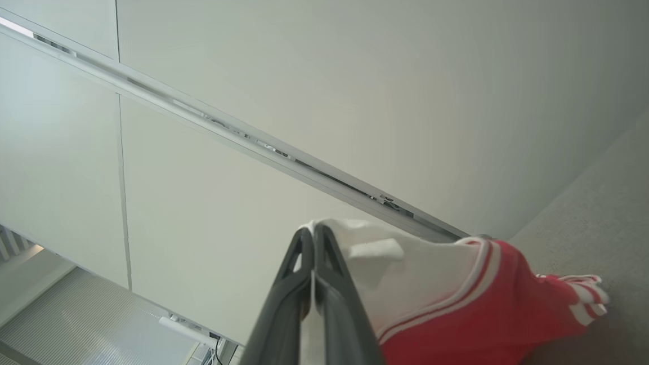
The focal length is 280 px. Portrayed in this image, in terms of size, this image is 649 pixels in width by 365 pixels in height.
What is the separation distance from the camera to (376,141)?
63.6 cm

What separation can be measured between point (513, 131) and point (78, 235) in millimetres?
1497

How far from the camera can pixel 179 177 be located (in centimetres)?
81.2

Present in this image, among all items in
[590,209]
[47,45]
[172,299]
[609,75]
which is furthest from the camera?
[172,299]

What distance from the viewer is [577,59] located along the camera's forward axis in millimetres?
479

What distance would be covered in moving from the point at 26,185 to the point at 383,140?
4.350 feet

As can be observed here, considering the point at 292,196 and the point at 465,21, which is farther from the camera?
the point at 292,196

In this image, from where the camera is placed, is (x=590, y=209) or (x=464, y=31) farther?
(x=464, y=31)

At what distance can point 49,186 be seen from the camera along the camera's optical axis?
3.087ft

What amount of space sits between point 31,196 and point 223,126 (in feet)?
3.145

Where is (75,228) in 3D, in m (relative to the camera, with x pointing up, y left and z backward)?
(-0.186, 1.000, -1.038)

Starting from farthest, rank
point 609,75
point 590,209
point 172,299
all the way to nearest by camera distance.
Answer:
1. point 172,299
2. point 609,75
3. point 590,209

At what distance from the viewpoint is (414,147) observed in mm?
621

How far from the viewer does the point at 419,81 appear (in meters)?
0.557

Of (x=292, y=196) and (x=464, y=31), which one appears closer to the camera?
(x=464, y=31)

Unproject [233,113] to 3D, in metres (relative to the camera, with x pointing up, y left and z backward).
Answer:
(0.173, 0.227, -0.687)

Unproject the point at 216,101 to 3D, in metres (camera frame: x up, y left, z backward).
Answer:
(0.203, 0.269, -0.682)

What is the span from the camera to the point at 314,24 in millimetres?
553

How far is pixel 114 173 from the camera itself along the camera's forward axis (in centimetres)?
83.7

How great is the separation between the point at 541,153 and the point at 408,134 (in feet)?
0.849

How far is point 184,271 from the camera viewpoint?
1034 mm

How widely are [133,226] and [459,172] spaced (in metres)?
1.082

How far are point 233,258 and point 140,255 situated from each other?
44.4 cm
